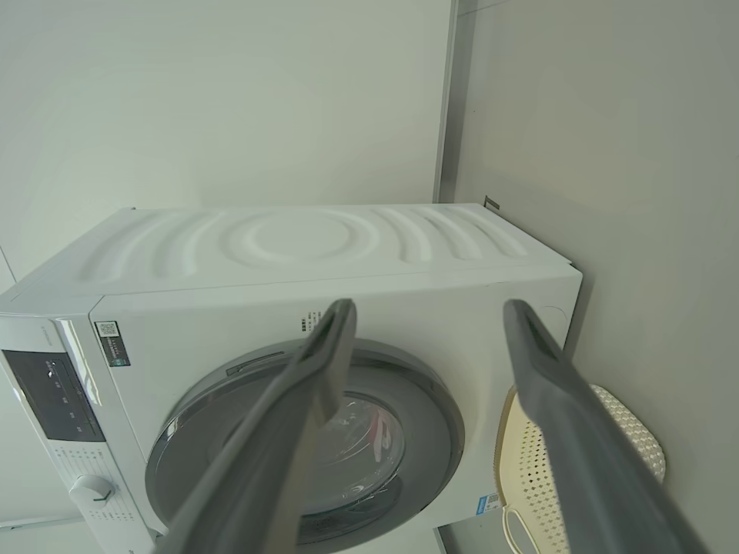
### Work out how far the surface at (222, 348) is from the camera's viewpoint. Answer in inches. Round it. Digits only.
20

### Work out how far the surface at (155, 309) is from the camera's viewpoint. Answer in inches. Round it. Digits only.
19

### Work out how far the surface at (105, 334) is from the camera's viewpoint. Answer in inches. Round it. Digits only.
19

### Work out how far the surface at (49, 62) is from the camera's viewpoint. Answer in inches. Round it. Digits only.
34

